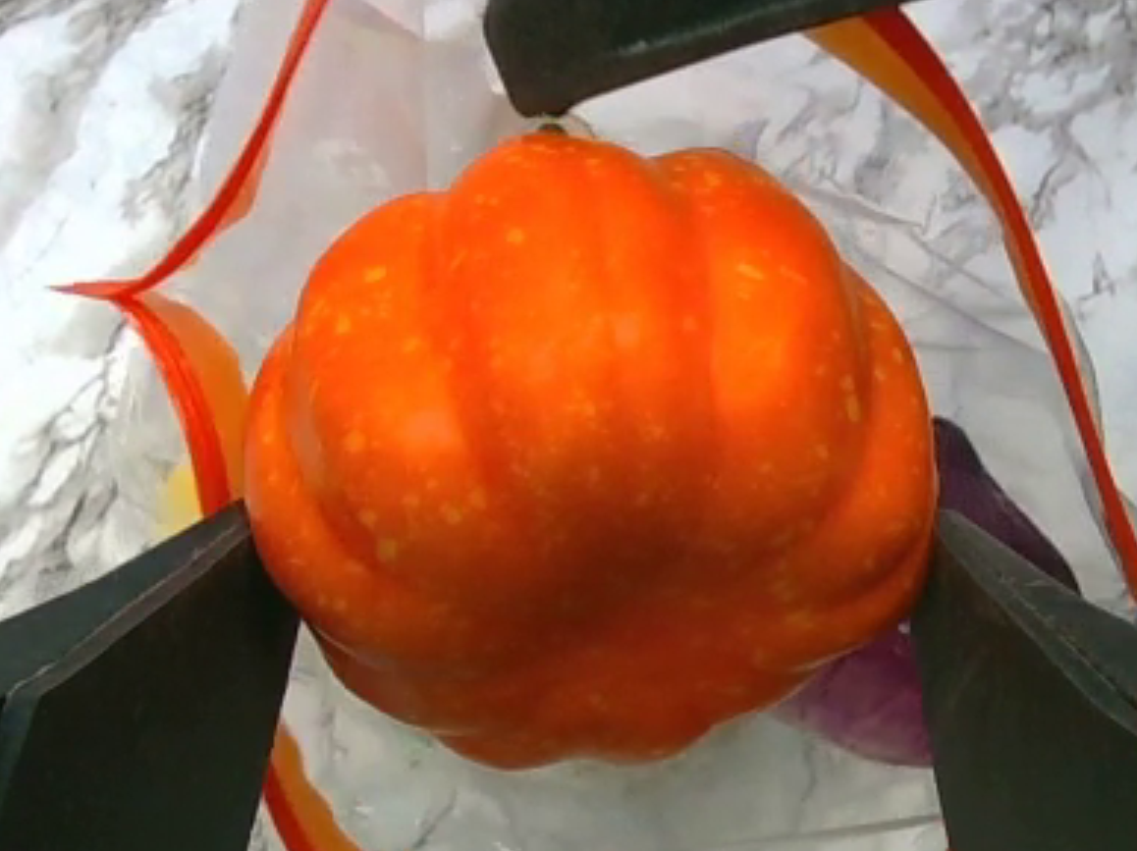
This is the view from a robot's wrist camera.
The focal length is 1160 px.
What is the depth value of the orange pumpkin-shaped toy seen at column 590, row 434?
approx. 10.5cm
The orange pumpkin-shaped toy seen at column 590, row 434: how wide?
approx. 7.1cm
